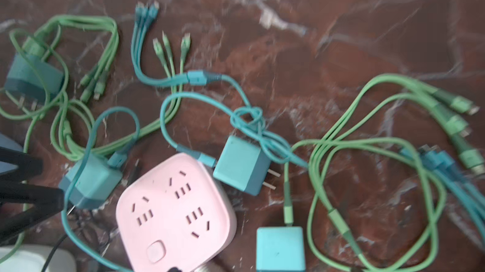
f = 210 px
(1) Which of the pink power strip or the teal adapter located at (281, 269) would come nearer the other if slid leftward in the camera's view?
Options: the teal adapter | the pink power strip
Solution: the teal adapter
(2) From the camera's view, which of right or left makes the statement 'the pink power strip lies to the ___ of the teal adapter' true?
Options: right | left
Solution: left
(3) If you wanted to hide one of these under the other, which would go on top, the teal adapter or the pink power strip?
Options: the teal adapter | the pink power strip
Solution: the pink power strip
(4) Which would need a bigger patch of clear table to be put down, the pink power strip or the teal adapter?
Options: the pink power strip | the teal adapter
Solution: the pink power strip
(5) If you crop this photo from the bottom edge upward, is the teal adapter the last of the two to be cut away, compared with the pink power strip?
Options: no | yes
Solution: no
